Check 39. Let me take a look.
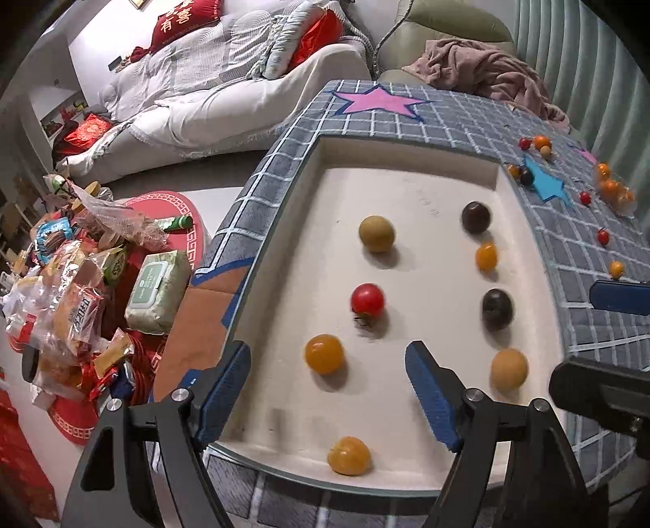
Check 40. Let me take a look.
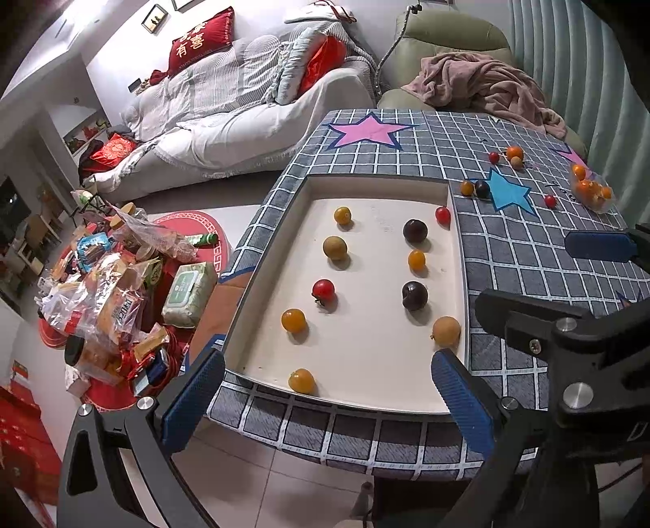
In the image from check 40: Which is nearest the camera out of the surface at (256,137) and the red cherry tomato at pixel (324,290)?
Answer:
That's the red cherry tomato at pixel (324,290).
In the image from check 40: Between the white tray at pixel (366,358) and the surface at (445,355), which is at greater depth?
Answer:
My answer is the white tray at pixel (366,358).
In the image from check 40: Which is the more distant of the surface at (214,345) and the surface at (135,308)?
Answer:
Farther: the surface at (135,308)
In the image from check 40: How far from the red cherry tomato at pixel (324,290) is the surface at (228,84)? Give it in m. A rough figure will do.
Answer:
Somewhere around 1.88 m.
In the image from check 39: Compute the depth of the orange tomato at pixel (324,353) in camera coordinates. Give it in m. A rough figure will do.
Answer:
Estimated at 0.13 m.
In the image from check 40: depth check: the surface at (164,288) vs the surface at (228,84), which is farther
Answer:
The surface at (228,84), it's more distant.
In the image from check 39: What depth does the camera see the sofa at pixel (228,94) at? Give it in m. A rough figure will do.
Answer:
The sofa at pixel (228,94) sits about 0.85 m away.
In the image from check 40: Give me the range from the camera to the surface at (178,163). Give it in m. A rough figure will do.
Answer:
The camera is 1.23 m from the surface at (178,163).
